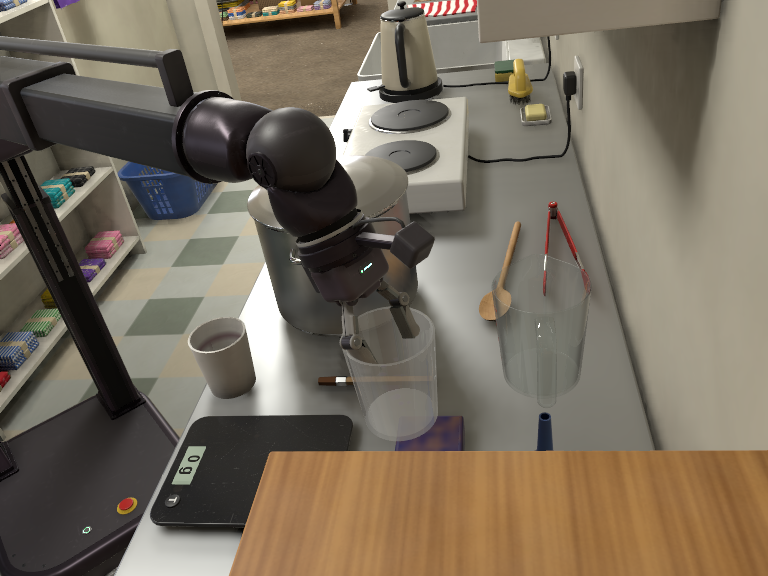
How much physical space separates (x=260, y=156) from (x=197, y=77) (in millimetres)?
4191

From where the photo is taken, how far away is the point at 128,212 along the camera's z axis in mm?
3115

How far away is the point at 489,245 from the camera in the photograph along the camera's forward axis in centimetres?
120.7

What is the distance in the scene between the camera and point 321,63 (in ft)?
18.205

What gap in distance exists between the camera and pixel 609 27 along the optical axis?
52.7 cm

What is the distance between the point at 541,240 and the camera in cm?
119.8

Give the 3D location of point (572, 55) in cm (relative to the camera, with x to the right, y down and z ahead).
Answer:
(41.1, -50.7, 149.0)

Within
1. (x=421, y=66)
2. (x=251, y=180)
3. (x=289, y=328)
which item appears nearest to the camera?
(x=289, y=328)

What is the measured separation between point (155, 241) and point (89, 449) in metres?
1.700

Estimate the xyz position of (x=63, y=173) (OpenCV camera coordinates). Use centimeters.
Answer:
(-140.6, -50.2, 299.8)

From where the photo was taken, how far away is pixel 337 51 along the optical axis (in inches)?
227.91

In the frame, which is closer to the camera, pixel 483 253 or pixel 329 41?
pixel 483 253

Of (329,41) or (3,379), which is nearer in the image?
(3,379)

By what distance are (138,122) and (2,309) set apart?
238.5cm

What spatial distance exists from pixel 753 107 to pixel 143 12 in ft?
13.184

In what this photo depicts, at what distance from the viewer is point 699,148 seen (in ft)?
1.920

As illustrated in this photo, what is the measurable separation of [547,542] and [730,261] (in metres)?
0.288

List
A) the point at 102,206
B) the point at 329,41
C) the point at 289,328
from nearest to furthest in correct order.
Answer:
the point at 289,328 < the point at 102,206 < the point at 329,41

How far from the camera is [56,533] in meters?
1.581

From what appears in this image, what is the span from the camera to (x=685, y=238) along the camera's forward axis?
0.642 metres

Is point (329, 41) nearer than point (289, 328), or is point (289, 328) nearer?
point (289, 328)

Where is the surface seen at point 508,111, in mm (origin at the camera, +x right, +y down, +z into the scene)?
(314, -446, 1725)

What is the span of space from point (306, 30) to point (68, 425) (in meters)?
5.493
